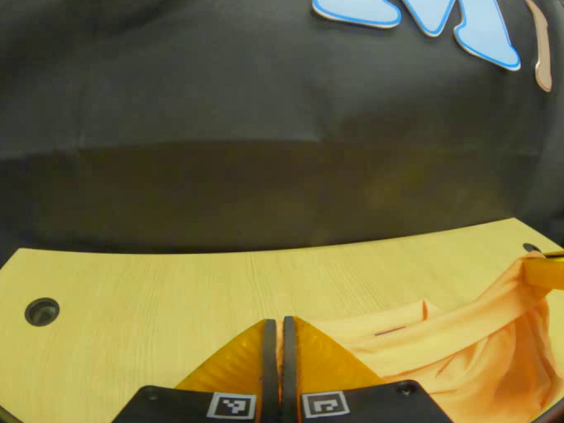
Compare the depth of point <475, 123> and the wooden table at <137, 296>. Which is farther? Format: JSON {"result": "point <475, 123>"}
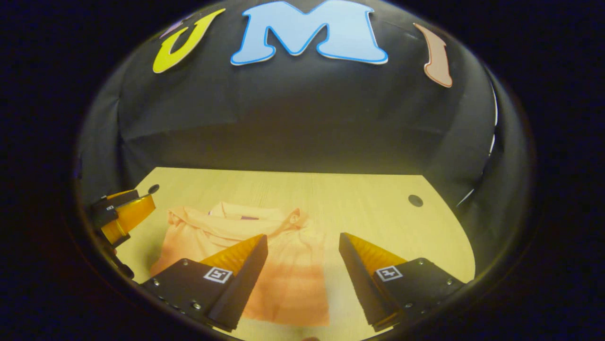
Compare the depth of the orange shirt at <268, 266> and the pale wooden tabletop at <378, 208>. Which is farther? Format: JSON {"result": "pale wooden tabletop"}
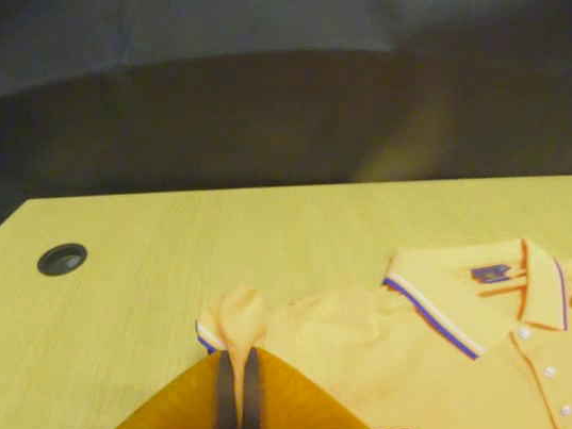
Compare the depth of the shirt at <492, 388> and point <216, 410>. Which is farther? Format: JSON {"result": "shirt at <492, 388>"}
